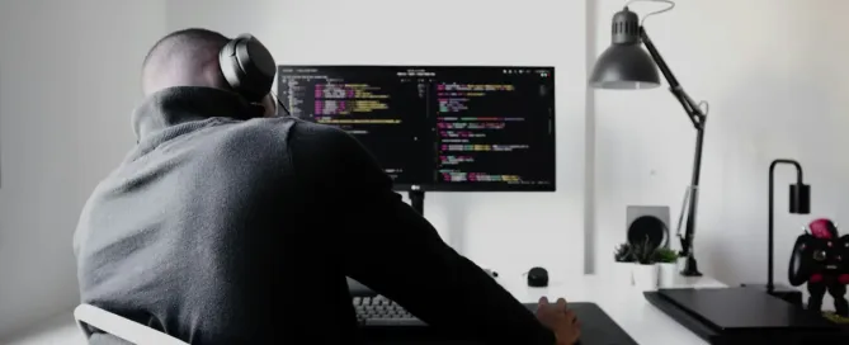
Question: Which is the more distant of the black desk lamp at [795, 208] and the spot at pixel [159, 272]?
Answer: The black desk lamp at [795, 208].

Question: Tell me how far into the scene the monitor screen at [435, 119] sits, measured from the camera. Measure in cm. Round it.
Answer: Approximately 225cm.

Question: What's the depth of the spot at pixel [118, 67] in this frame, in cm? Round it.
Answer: Approximately 227cm.

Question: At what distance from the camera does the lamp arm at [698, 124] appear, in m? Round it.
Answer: Approximately 2.27m.

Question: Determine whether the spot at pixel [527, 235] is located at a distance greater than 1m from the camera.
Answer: Yes.

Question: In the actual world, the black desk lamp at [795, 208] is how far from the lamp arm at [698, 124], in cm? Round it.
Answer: Approximately 29cm.

